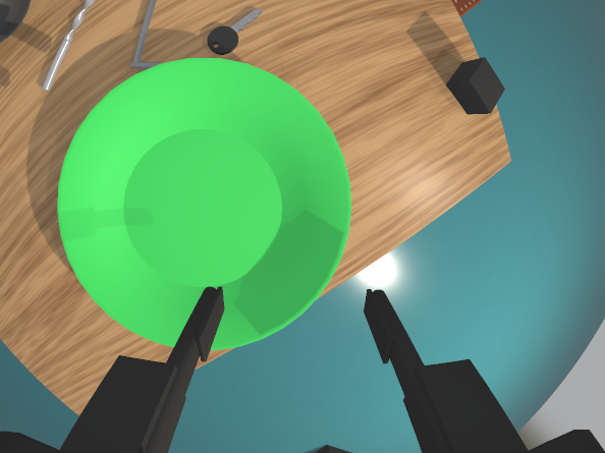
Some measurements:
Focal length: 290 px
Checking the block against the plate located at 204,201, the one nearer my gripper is the plate.
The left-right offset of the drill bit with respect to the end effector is 14.9 cm left.
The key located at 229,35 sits 16.0 cm from the gripper's fingertips.
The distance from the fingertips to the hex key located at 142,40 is 17.6 cm.
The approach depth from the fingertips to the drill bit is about 6.8 cm.
